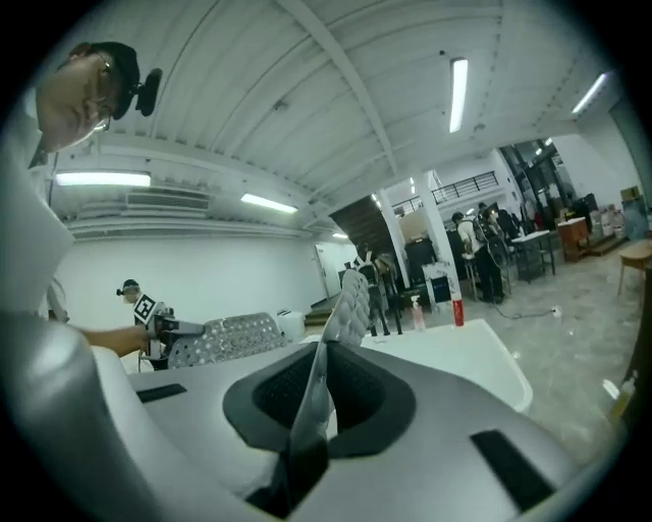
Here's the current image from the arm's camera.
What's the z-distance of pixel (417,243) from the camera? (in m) 3.0 metres
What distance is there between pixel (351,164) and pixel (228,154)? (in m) 2.0 metres
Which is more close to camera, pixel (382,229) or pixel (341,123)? Pixel (341,123)
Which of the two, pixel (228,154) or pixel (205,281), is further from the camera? Pixel (205,281)
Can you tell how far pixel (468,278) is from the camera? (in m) 2.5 metres
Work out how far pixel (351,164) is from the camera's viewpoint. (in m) 2.5 metres
